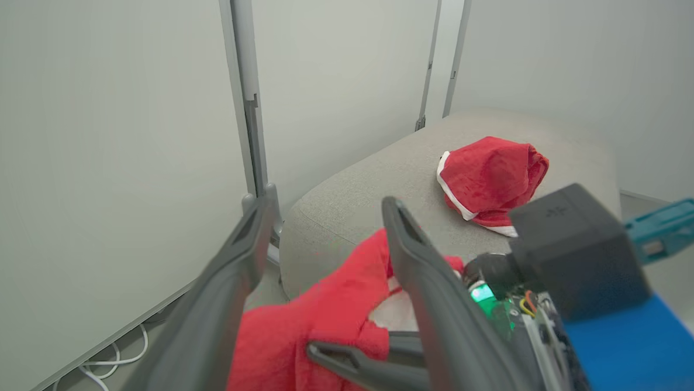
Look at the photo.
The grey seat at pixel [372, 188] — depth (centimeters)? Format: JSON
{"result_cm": 58.8}
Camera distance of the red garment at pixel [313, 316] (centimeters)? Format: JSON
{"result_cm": 15.6}
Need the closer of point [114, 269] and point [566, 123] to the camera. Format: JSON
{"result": "point [114, 269]"}
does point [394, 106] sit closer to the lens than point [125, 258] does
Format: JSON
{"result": false}
